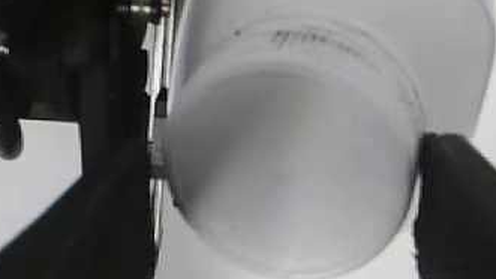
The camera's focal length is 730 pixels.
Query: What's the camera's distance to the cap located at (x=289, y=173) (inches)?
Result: about 4.3 in
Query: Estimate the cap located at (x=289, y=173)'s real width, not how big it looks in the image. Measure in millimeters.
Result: about 37 mm
